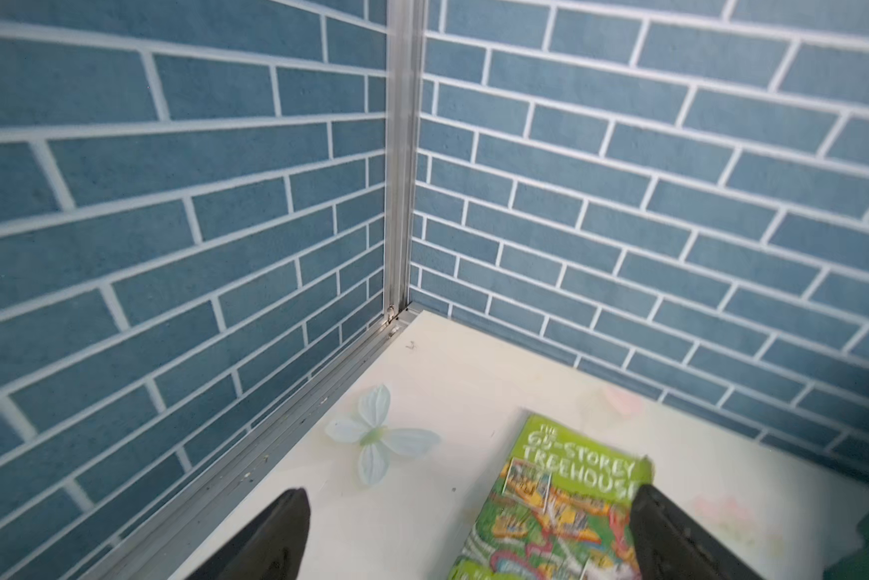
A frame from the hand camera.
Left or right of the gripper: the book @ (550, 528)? right
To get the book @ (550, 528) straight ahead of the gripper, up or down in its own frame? down
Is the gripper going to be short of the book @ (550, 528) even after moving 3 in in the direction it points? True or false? true
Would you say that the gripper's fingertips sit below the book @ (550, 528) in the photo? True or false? false
